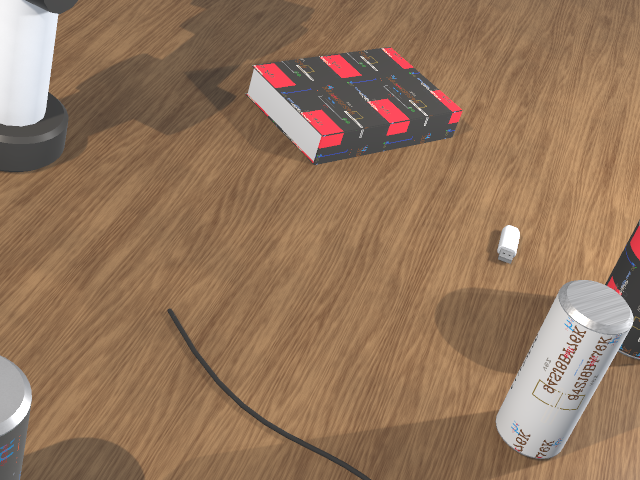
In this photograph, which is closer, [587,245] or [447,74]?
[587,245]

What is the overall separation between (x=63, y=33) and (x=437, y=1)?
49.2 cm

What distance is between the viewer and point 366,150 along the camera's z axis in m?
1.101

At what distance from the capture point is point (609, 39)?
57.42 inches

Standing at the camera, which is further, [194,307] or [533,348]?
[194,307]

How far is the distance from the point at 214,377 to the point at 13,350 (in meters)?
0.140

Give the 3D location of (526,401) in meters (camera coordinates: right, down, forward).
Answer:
(0.145, 0.114, 0.817)

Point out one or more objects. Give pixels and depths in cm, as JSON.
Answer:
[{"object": "plug", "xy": [508, 243], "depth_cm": 103.1}]

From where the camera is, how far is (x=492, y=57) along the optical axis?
1.335 meters

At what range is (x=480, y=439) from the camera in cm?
84.4

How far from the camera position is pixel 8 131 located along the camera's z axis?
3.054 ft

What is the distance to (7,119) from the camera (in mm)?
933

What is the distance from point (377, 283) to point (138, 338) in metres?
0.217

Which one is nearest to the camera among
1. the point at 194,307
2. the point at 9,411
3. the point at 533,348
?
the point at 9,411

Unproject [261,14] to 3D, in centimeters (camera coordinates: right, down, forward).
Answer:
(-6.4, -24.7, 127.4)

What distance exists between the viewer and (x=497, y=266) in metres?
1.017

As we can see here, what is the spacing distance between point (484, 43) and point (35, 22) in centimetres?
63.0

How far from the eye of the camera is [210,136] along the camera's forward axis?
3.485 feet
